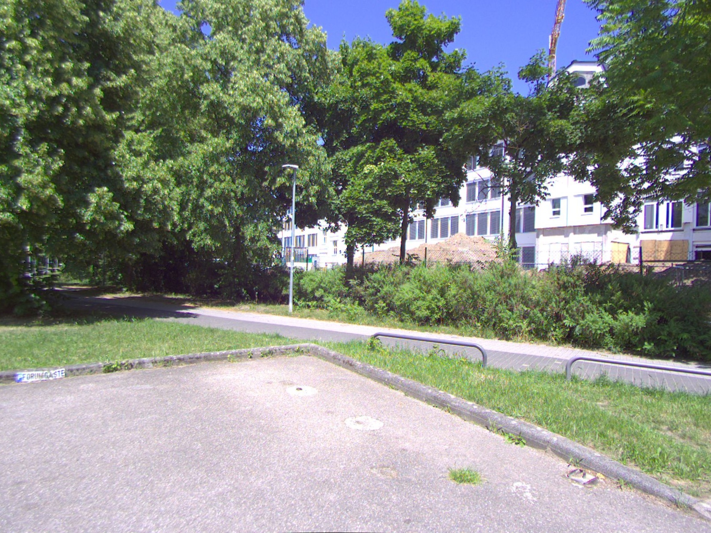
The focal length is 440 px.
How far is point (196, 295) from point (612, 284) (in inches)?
535

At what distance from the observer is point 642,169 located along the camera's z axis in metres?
10.4

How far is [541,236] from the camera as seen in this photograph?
1730 inches

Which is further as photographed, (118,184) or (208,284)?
(208,284)

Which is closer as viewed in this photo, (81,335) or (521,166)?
(81,335)

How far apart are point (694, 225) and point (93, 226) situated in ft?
140

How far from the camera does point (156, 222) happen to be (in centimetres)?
1323

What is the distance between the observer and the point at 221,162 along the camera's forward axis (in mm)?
14671

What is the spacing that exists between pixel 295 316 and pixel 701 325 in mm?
8521

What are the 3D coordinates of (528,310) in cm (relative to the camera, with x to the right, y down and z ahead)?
(403, 99, 1044)

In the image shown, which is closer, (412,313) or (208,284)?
(412,313)

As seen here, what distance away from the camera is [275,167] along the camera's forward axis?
590 inches

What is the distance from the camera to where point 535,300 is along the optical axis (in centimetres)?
1014

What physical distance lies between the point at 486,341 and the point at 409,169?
6.39m

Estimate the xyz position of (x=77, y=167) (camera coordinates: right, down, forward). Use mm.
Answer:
(-6720, -2294, 10278)

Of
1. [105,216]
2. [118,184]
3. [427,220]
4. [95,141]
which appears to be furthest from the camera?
[427,220]

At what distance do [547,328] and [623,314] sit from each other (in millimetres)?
1536

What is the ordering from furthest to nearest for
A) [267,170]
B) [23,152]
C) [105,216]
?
[267,170] → [105,216] → [23,152]

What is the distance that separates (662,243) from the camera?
125 feet

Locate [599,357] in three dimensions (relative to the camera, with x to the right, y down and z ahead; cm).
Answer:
(396, 143, 729)

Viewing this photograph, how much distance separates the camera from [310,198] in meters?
15.2

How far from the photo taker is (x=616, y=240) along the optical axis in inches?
1576

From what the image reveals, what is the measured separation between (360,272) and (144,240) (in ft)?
21.3
